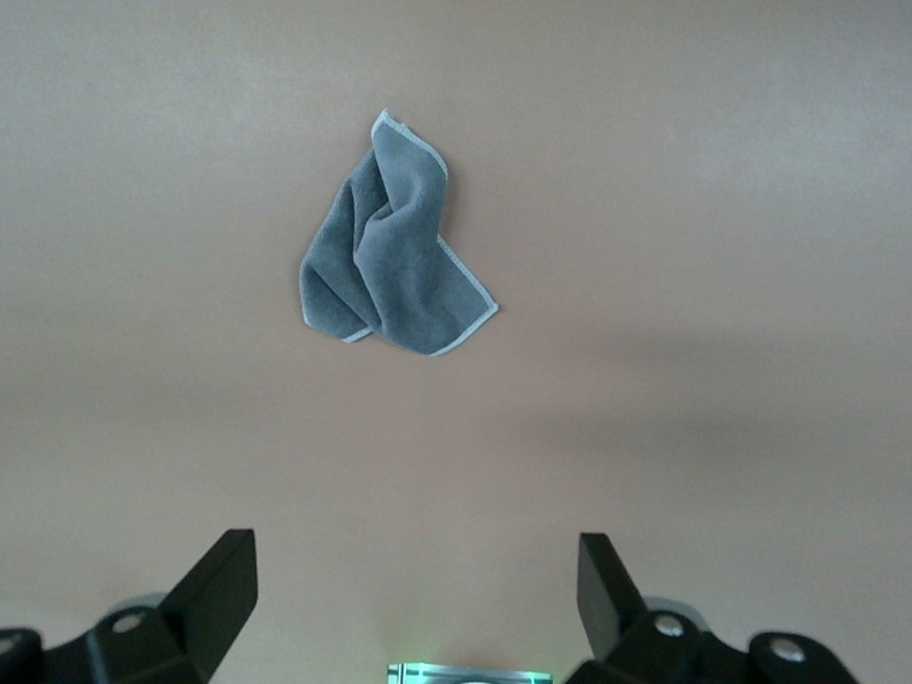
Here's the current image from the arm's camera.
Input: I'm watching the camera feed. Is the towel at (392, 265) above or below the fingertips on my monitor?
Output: Above.
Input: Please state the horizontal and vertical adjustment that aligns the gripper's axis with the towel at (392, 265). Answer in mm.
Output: 45 mm to the left and 91 mm up.
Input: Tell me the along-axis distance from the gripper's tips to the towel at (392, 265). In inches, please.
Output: 13.3 in.
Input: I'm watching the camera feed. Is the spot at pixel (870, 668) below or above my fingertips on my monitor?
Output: Below.
